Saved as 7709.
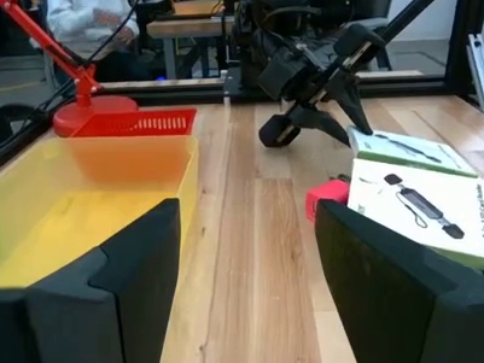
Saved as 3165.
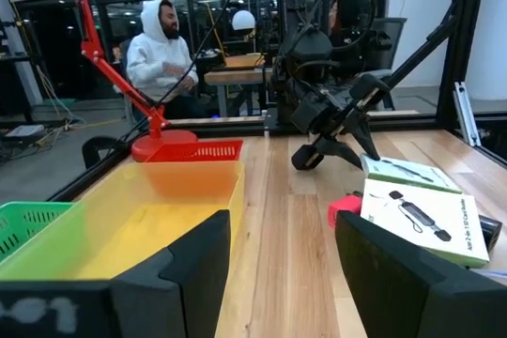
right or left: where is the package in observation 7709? right
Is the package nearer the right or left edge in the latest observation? right
